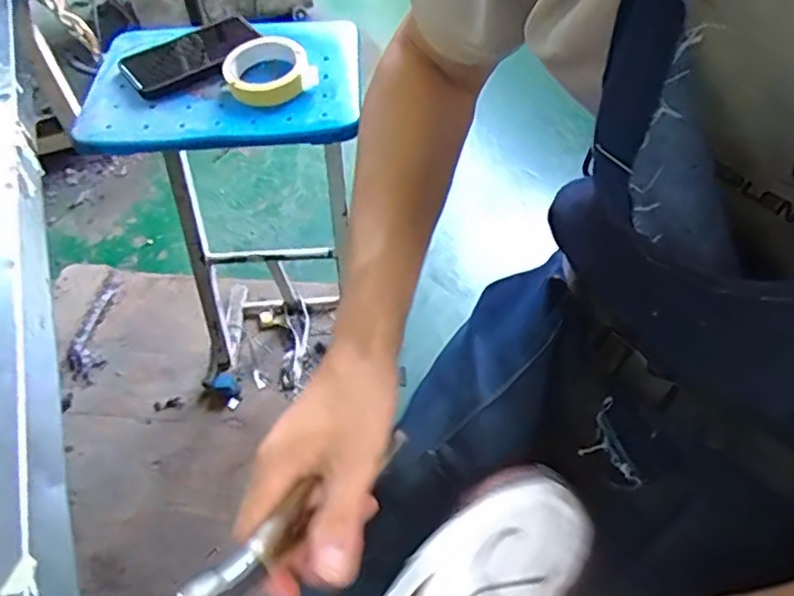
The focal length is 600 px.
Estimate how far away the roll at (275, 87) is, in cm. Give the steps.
Edges: (230, 93), (305, 50)
Physical size ≈ 10.2 cm
Size in the image = √((305 - 230)² + (93 - 50)²) = 86 px
Distance from the camera = focal length · physical size / size in the image = 600 · 10.2 / 86 = 71.2 cm
